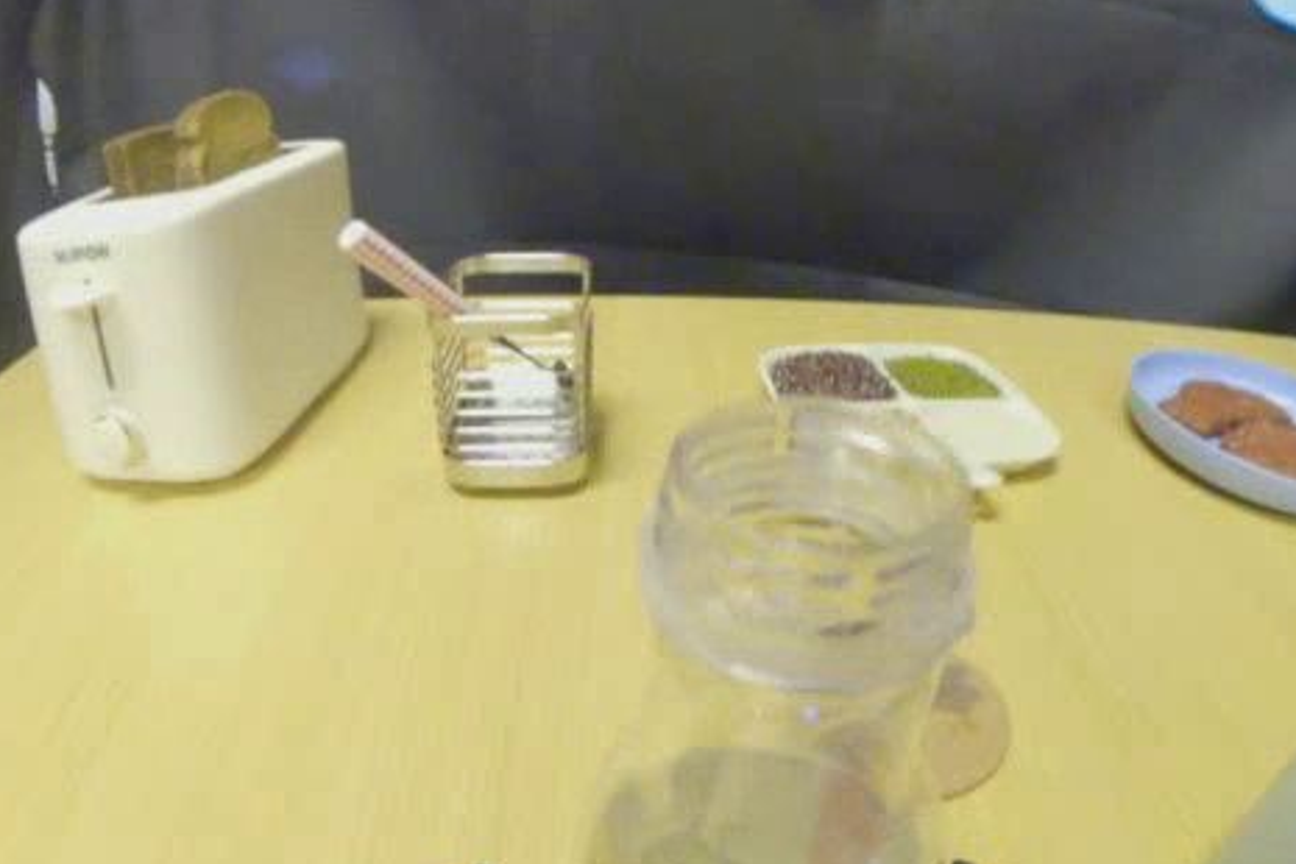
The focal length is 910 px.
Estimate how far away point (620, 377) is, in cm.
50.9
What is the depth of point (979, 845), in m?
0.250
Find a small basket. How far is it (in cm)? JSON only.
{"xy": [514, 352], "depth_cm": 37.3}
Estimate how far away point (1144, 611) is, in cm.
36.6
